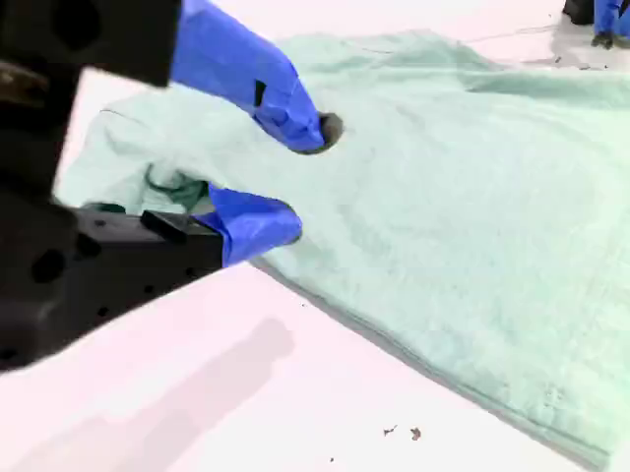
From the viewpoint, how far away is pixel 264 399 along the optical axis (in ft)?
0.440

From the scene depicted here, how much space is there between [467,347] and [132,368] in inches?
4.45

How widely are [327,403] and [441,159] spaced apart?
0.168m

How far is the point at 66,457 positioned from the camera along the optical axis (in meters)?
0.122

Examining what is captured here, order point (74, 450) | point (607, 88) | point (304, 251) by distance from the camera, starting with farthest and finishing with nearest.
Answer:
1. point (607, 88)
2. point (304, 251)
3. point (74, 450)

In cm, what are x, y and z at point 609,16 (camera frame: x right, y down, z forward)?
(23.9, -20.4, 38.2)

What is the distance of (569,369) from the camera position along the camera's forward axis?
0.138 meters

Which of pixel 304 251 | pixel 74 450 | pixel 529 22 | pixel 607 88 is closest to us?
pixel 74 450

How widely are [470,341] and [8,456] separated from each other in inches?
5.66

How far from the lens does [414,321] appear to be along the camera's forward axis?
155mm

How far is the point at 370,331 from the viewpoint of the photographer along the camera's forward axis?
0.507 ft

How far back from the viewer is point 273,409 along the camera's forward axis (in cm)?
13.2

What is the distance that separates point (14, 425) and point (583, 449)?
16.3 centimetres

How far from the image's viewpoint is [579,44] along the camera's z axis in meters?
0.432

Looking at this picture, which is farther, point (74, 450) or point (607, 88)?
point (607, 88)

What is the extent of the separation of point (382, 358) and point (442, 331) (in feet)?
0.080

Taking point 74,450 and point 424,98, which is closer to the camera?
point 74,450

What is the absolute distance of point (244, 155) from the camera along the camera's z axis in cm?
25.6

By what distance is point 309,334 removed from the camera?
0.153 meters

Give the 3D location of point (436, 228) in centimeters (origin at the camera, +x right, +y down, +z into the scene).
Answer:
(4.7, 0.1, 19.8)

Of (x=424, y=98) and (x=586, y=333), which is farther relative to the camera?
(x=424, y=98)

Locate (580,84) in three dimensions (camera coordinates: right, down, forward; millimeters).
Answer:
(172, -112, 307)

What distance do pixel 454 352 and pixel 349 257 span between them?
6.0 centimetres
